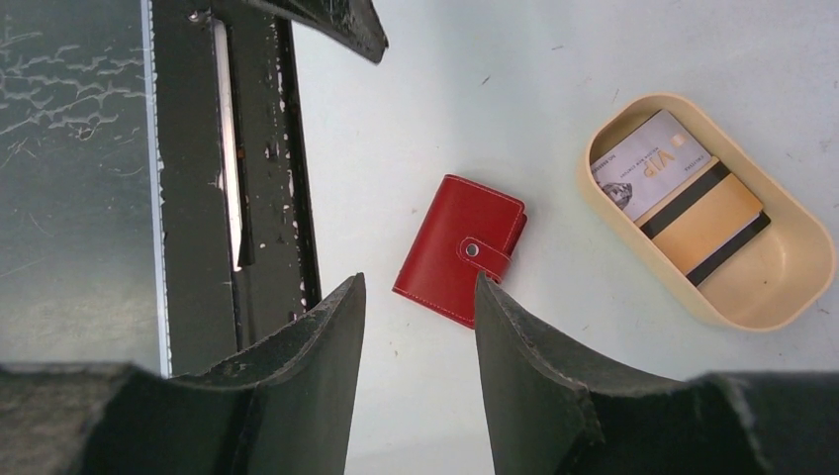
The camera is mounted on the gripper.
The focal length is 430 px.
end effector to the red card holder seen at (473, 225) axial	13.5 cm
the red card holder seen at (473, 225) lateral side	right
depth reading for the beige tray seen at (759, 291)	33.1 cm
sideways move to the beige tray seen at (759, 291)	26.5 cm to the right
